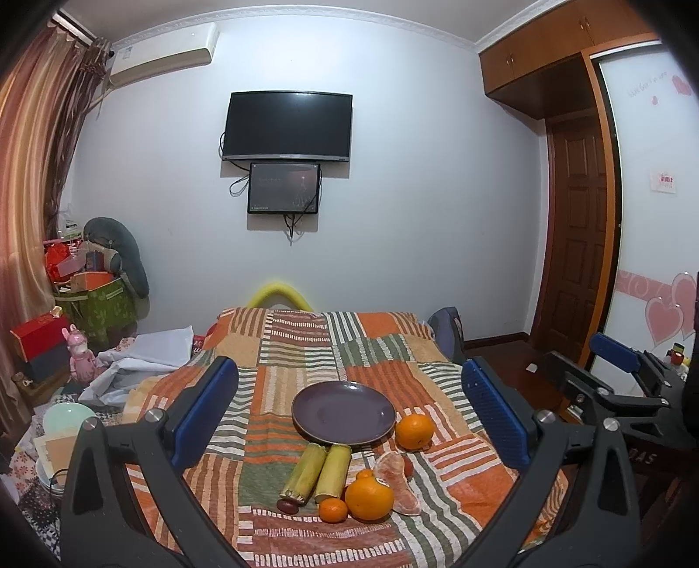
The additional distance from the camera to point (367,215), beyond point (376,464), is four feet.
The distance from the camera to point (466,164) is five feet.
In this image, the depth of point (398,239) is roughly five feet.
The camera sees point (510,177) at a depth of six feet.
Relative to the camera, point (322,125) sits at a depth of four feet.
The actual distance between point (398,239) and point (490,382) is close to five feet.
